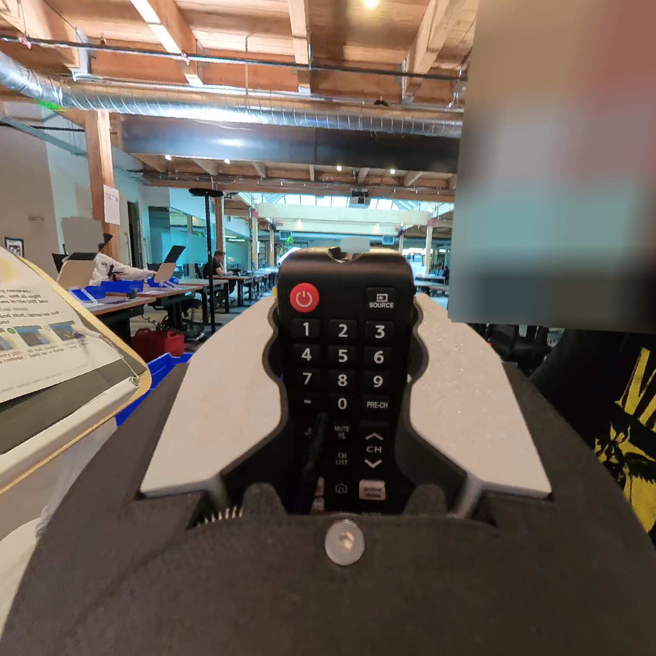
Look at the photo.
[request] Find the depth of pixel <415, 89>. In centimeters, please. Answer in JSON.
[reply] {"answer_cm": 350.7}
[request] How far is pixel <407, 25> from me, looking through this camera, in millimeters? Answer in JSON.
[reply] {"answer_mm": 3091}
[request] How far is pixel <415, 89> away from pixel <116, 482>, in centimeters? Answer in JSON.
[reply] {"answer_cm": 449.5}
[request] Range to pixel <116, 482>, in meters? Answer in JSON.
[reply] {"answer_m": 0.064}
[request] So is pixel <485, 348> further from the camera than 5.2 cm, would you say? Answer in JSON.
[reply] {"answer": true}
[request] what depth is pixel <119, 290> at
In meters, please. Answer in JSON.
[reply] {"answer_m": 3.137}
